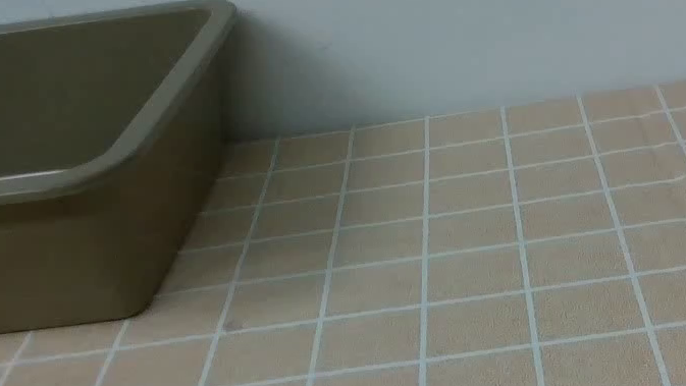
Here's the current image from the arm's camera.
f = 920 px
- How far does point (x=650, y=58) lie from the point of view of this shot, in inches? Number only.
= 21.9
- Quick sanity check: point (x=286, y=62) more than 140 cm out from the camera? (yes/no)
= No.
